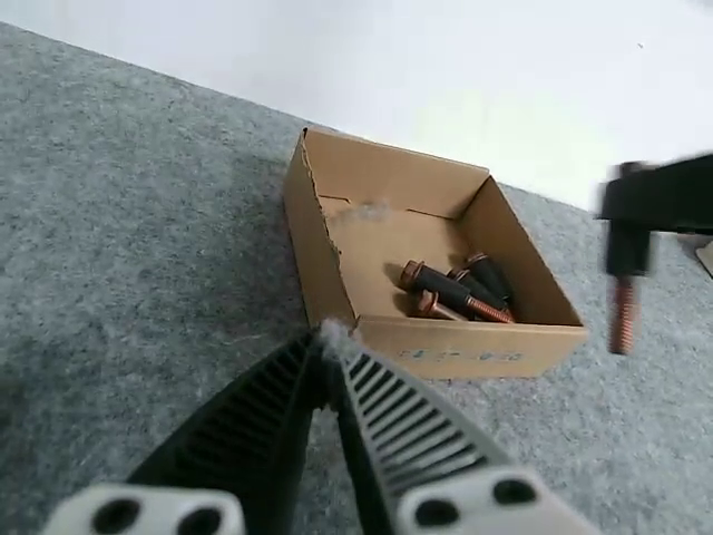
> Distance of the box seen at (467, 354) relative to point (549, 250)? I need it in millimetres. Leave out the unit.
210
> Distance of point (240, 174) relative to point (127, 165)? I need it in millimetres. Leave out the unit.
69
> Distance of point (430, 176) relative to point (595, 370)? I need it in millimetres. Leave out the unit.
174
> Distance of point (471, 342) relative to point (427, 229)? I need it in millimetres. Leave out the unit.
139
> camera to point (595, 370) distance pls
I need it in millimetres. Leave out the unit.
340
